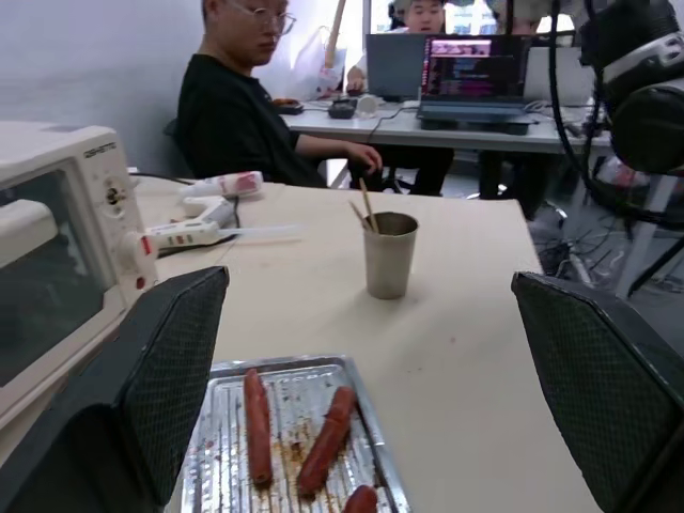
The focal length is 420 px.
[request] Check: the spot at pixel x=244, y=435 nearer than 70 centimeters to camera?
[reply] yes
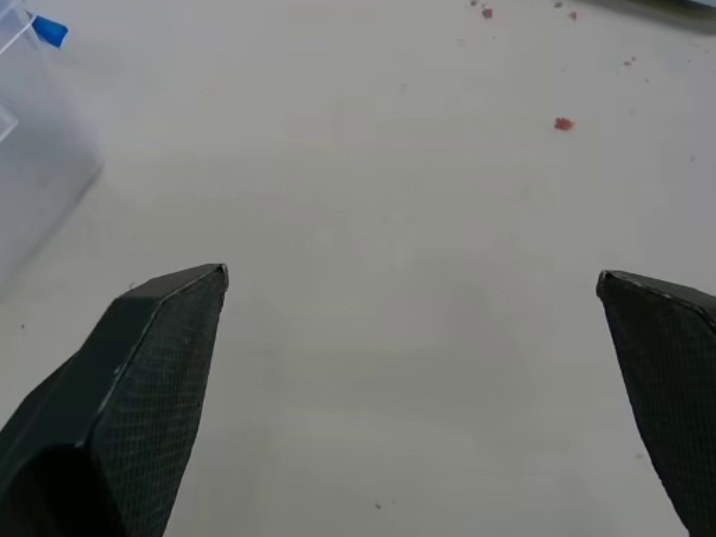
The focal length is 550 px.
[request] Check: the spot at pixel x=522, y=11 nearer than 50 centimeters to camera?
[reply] yes
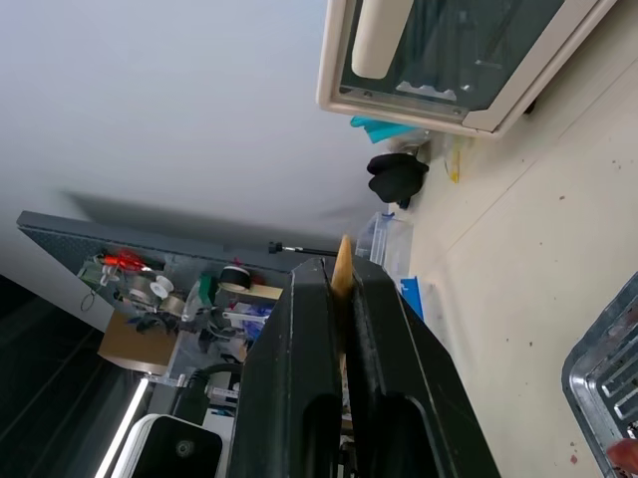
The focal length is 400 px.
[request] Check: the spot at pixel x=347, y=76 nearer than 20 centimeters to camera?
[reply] no
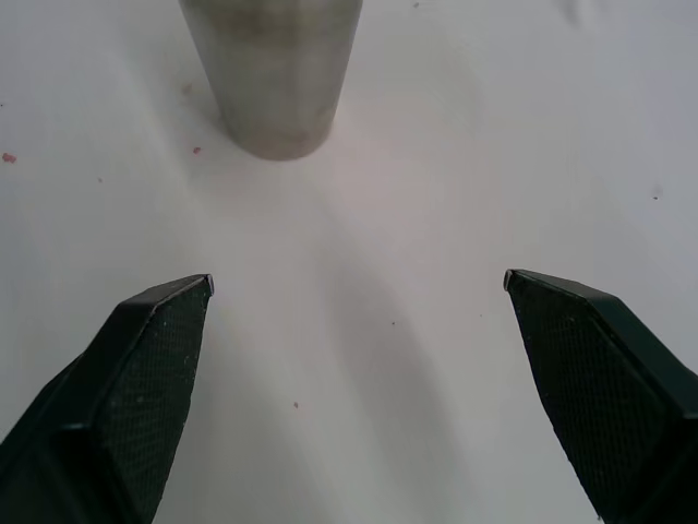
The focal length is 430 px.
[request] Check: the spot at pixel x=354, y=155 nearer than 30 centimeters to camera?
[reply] yes
